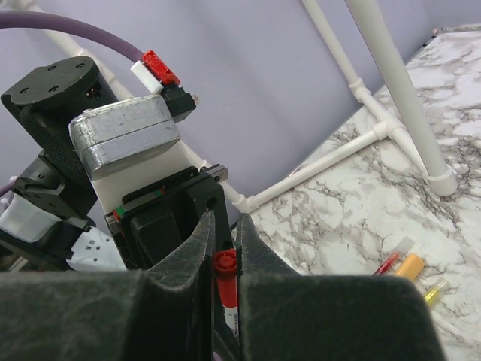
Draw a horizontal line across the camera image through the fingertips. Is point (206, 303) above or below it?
Below

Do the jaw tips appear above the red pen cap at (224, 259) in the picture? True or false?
True

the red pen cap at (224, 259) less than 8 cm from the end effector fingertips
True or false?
True

